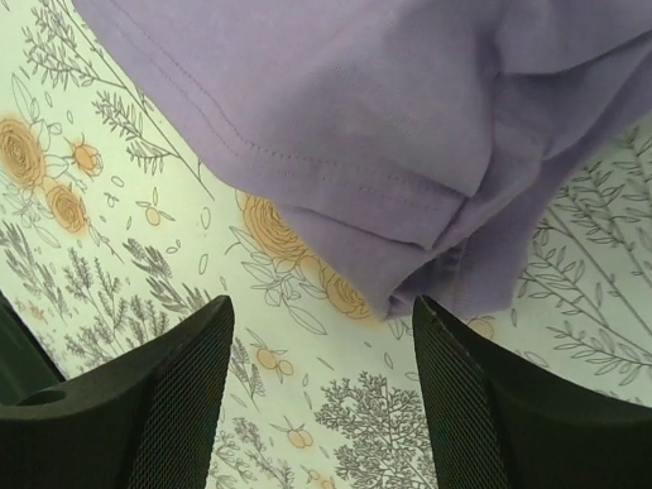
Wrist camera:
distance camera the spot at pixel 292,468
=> It's about 10.5 in away.
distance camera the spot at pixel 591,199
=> It's about 6.0 in away.
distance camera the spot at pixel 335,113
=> It's about 5.5 in away.
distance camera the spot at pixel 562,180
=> It's about 5.9 in away.
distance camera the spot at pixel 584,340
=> It's about 6.7 in away.
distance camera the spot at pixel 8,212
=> It's about 11.8 in away.
